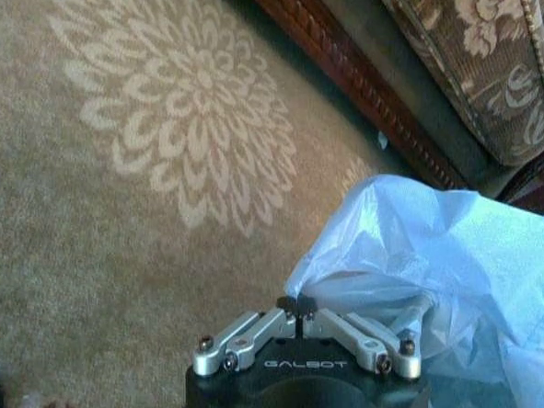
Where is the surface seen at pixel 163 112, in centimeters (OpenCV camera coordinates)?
(-15.9, -10.1, 44.6)

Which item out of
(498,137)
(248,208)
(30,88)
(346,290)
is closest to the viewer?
(346,290)

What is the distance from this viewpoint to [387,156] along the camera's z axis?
1.05 m

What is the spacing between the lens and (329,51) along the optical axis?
681mm

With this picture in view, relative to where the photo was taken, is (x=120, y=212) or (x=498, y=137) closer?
(x=120, y=212)

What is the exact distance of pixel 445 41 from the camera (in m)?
0.59

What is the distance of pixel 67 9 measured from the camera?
40.0cm

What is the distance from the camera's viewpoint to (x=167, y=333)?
33.9 cm

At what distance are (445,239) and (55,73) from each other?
1.385 ft

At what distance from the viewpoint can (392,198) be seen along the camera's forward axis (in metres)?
0.20

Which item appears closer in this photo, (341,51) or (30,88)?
(30,88)

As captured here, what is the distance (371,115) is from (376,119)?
22mm

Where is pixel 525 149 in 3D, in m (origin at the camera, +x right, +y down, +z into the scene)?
(0.723, -0.117, 0.829)

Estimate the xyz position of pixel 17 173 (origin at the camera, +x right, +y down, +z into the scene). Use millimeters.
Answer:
(-247, -23, 299)

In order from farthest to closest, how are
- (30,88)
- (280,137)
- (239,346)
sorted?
(280,137), (30,88), (239,346)

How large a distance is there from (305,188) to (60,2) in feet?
1.48

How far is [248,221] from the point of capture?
487mm

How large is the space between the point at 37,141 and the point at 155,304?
17.8 centimetres

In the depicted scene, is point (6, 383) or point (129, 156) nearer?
point (6, 383)

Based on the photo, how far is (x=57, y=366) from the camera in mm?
266

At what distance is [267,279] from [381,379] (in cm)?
35.7

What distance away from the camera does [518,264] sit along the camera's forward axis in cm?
16.4

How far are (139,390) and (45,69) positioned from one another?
0.29 meters
